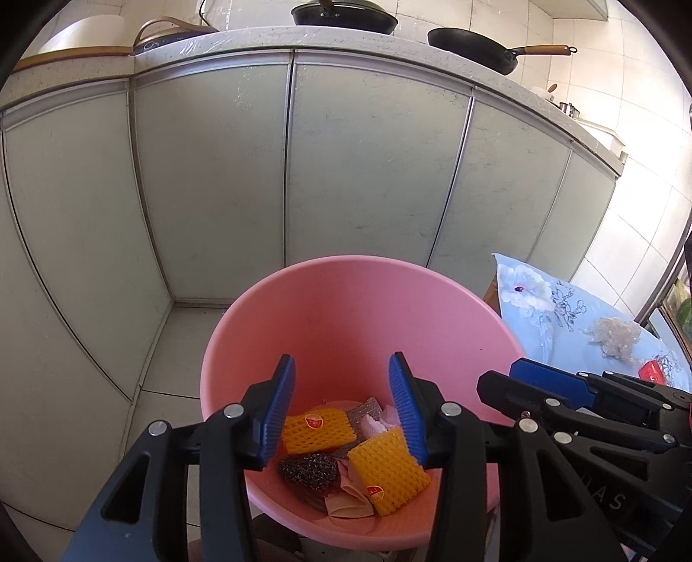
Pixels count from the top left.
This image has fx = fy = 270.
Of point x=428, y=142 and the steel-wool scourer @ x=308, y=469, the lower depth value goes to the steel-wool scourer @ x=308, y=469.
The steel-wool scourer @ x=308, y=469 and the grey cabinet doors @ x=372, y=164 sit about 56 cm from each other.
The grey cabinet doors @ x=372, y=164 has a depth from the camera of 54 cm.
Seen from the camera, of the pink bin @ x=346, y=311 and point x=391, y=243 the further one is point x=391, y=243.
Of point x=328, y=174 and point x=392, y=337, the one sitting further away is point x=328, y=174.
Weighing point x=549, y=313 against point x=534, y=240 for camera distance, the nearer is point x=549, y=313.
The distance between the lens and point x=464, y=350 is 22 cm.
